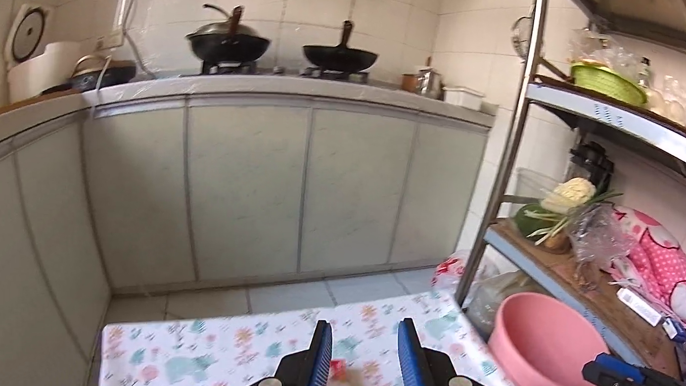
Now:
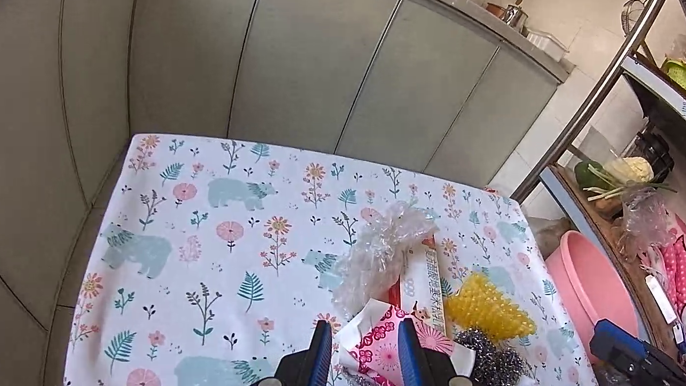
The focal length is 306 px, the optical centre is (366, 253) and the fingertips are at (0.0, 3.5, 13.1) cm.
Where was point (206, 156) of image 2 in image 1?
[160, 340]
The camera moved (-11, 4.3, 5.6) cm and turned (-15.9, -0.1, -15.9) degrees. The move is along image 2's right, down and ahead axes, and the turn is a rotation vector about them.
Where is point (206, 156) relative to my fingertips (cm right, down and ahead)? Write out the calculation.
Same point in image 1: (160, 340)
Lens distortion: too large to triangulate
Depth ≈ 25.7 cm
Right of the camera ≈ -15.5 cm
Down from the camera ≈ -9.4 cm
Offset = (right, down, depth) - fingertips = (-15.5, -9.4, 25.7) - (0.0, 3.5, 13.1) = (-15.5, -12.9, 12.6) cm
If I closed now, would that point be between the fingertips? no
